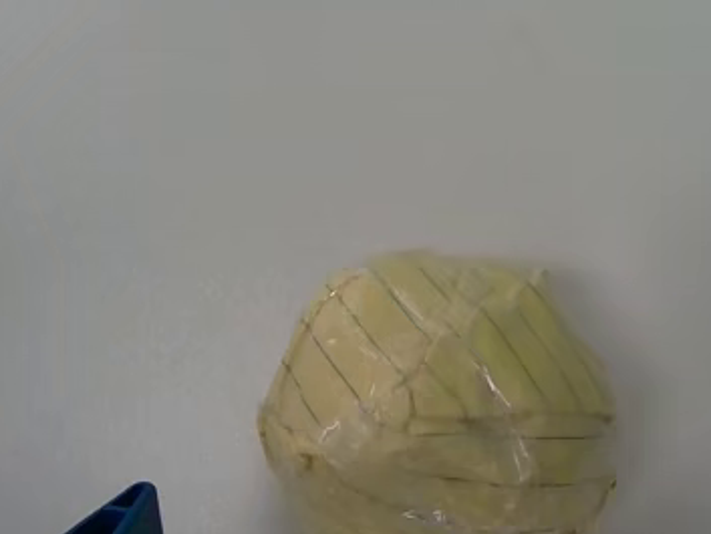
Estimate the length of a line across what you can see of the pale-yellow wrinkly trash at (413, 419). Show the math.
Real size: about 6.4 cm
Edges: (260, 423), (610, 414)
Size in pixels = sqrt((610 - 260)^2 + (423 - 414)^2) = 350 px
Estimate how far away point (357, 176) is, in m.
0.201
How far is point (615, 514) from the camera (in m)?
0.185
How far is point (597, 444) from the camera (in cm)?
14.2
